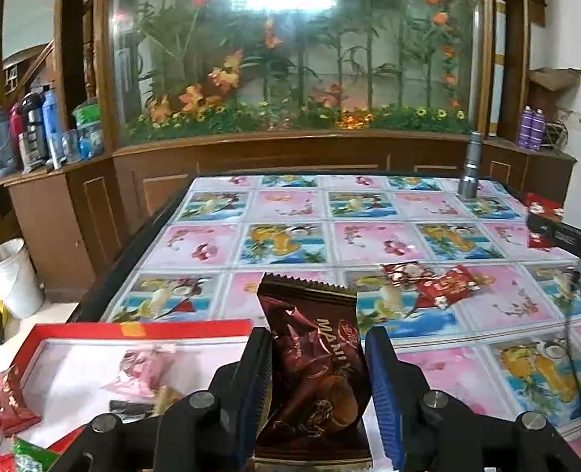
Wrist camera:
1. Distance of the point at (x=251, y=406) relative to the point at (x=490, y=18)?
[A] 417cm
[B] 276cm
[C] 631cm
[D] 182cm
D
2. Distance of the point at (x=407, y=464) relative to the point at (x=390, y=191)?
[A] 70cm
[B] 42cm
A
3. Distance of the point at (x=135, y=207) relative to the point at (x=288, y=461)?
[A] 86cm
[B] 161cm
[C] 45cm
B
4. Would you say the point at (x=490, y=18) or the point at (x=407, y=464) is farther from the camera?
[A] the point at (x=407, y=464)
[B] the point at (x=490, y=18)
B
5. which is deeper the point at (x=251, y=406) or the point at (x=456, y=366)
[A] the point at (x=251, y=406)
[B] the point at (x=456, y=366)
B
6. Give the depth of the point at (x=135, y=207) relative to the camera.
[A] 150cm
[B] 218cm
A
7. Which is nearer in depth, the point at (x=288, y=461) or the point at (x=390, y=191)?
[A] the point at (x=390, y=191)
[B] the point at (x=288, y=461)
B
